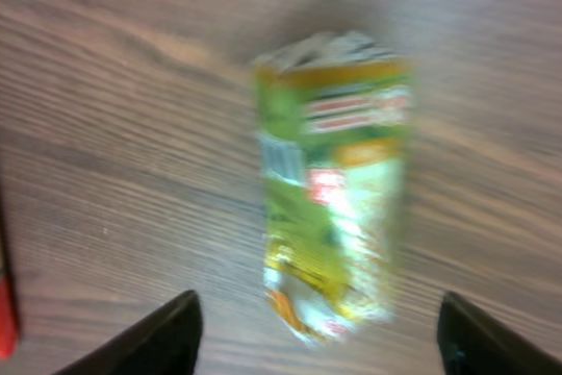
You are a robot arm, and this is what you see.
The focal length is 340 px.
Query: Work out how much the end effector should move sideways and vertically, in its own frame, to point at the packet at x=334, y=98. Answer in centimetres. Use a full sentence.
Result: The sideways and vertical offset from the gripper's axis to the packet at x=334, y=98 is 0.5 centimetres to the right and 5.0 centimetres up.
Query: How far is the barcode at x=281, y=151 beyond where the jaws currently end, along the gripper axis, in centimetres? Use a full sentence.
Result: The axial distance from the jaws to the barcode at x=281, y=151 is 4.9 centimetres.
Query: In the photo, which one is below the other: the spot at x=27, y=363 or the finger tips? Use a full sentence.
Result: The spot at x=27, y=363 appears below the finger tips in the photo.
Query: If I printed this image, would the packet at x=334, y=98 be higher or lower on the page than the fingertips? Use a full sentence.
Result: In the image, the packet at x=334, y=98 appears higher than the fingertips.
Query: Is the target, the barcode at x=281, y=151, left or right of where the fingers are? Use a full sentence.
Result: The barcode at x=281, y=151 is positioned to the gripper's left.
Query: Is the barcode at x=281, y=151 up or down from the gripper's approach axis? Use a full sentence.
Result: In the end effector's frame, pointing straight at the barcode at x=281, y=151 requires the gripper to move up.
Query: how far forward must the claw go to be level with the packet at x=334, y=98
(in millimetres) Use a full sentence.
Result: The along-axis distance from the fingertips to the packet at x=334, y=98 works out to 46 millimetres.
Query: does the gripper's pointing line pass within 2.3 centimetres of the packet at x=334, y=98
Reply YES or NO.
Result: NO
